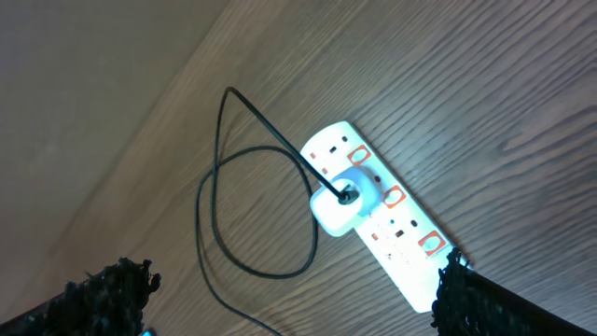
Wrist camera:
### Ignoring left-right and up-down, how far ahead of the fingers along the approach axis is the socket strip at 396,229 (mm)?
174 mm

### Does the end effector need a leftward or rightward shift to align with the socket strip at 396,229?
right

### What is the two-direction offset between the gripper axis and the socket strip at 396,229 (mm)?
right 98 mm, down 108 mm

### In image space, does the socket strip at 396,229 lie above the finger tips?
yes

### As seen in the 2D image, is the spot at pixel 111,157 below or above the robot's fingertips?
above

